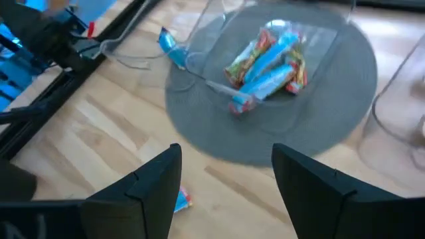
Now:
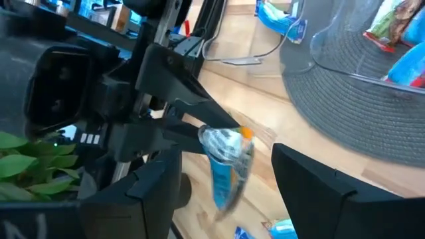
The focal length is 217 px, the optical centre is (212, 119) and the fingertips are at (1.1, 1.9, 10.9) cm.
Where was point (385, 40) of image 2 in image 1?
[234, 78]
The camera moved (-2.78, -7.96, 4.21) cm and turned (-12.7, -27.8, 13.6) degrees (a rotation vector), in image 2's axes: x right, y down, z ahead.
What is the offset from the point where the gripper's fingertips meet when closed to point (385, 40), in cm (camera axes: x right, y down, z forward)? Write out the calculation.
In image 1: (234, 78)
Lens distortion: small
With the camera's turn undone = (234, 78) rotated by (12.7, 27.8, -13.6) degrees = (341, -9)
Shift in y = -9 − 40 = -49 px
Pixels from centre = -9 − 119 = -128 px
Depth = (focal length × move down − pixels from centre × move ahead) ÷ shift = (217 × (-7.96) − (-128) × 4.21) ÷ (-49) = (-1727.32 − (-538.88)) ÷ (-49) = -1188.44 ÷ (-49) = 24.3 cm
Right of the camera ≈ 19.7 cm
Down from the camera ≈ -8.9 cm
From the fingertips = (right, down, depth) − fingertips = (19.7, -8.9, 24.3) − (1.1, 1.9, 10.9) = (18.6, -10.8, 13.4) cm
Is that point where the fingertips would close? no
